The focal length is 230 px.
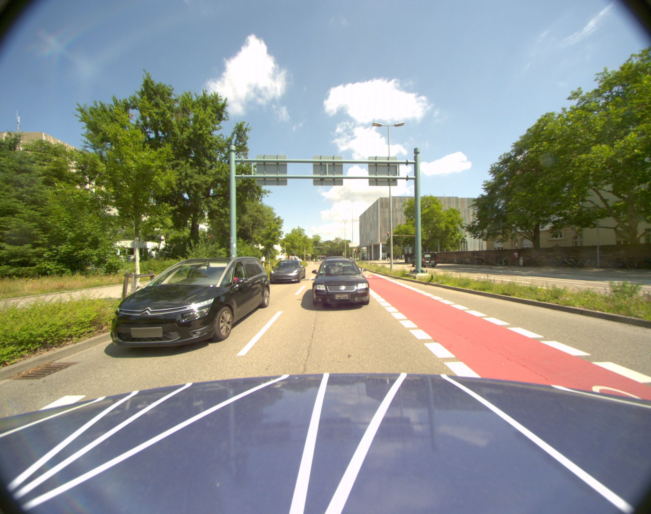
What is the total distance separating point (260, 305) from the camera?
6634 millimetres

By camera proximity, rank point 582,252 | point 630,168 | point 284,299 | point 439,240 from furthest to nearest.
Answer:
point 439,240 > point 582,252 > point 630,168 > point 284,299

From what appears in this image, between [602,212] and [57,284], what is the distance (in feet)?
143

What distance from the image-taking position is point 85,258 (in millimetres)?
12787

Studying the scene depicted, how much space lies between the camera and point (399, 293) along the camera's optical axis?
9.49m

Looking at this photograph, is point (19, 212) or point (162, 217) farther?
point (19, 212)

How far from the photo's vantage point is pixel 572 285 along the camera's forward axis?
12.4m

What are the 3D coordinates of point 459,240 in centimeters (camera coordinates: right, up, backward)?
(2999, 427, -5147)

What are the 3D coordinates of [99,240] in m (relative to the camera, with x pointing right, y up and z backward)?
(-13.17, 1.09, -13.25)

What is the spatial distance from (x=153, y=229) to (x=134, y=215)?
2.09 feet

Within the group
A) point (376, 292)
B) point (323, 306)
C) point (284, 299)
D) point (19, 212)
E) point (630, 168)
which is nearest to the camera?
point (323, 306)

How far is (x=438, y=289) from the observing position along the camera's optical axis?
32.9ft

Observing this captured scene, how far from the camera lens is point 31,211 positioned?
1215 cm

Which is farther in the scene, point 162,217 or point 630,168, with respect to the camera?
point 630,168

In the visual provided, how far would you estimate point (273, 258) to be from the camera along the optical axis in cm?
4710

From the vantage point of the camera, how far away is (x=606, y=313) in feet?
17.2

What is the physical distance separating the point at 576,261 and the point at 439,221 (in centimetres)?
2574

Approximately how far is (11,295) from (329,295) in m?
12.0

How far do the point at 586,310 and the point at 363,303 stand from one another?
5222 millimetres

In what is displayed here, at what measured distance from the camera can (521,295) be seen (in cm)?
692

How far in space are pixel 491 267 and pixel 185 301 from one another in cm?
3435

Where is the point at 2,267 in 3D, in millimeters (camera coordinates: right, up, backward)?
(-16522, -408, -11645)

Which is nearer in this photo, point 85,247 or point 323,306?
point 323,306
